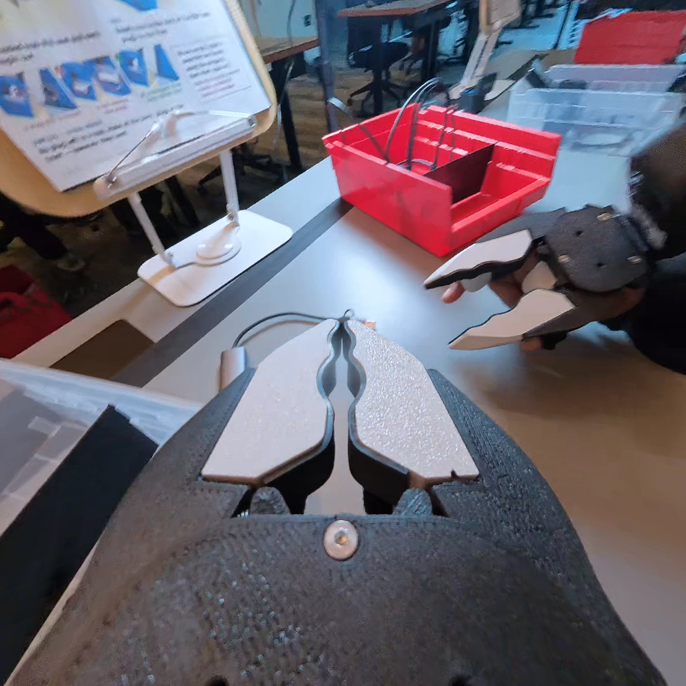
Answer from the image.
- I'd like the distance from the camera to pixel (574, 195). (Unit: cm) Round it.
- 49 cm.
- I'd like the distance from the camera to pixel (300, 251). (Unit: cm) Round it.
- 47 cm.
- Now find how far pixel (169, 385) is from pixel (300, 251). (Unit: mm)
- 272 mm.
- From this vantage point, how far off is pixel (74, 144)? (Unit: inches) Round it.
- 11 in.
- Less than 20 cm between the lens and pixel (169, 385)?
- No.
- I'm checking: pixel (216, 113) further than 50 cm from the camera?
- No.
